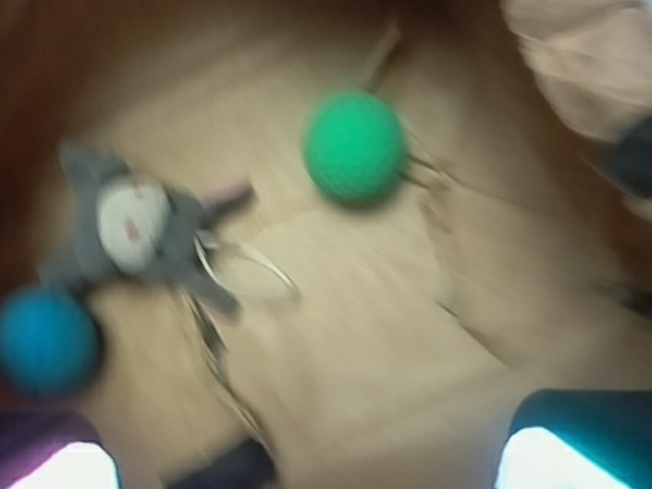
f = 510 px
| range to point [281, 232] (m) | 0.21 |
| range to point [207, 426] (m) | 0.20 |
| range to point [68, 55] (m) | 0.20 |
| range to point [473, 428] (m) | 0.19 |
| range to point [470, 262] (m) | 0.20 |
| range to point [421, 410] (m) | 0.20 |
